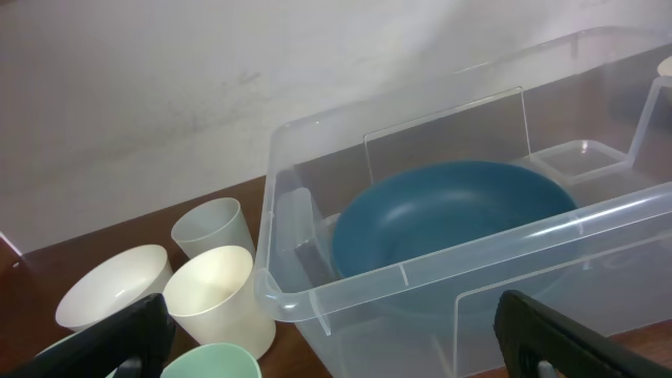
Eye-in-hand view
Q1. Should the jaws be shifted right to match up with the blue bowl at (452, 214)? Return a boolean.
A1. true

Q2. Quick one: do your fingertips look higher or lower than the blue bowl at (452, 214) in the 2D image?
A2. lower

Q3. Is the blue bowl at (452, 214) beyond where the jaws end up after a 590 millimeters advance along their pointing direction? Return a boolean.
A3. false

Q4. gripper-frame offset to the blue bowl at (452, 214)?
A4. right by 119 millimeters, down by 108 millimeters and forward by 237 millimeters

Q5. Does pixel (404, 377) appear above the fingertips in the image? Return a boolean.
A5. false

